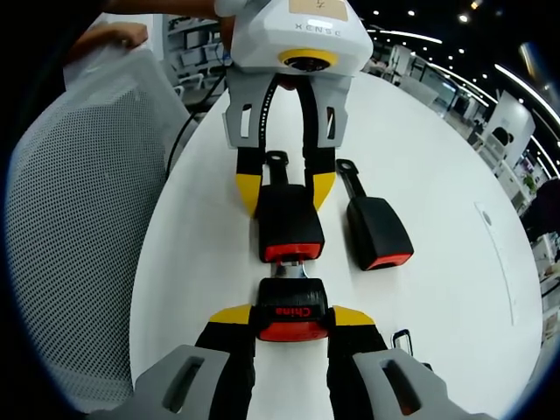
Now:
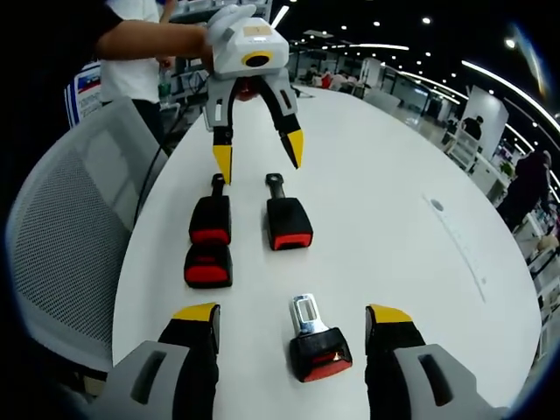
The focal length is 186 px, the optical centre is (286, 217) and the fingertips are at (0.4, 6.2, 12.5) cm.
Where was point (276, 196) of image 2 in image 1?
[355, 191]
